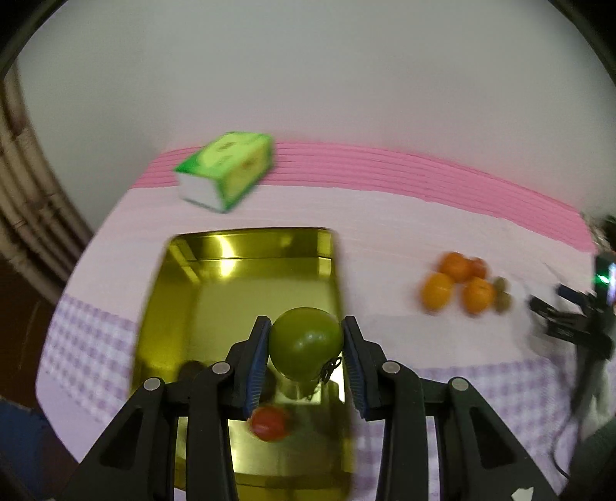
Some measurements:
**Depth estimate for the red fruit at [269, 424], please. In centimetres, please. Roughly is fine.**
15cm.

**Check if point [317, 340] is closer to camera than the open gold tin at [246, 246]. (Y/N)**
Y.

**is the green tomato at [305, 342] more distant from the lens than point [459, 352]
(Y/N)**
N.

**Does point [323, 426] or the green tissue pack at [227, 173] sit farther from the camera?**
The green tissue pack at [227, 173].

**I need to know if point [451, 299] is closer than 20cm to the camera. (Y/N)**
N.

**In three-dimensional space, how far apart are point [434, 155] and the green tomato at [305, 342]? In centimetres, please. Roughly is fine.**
46cm.

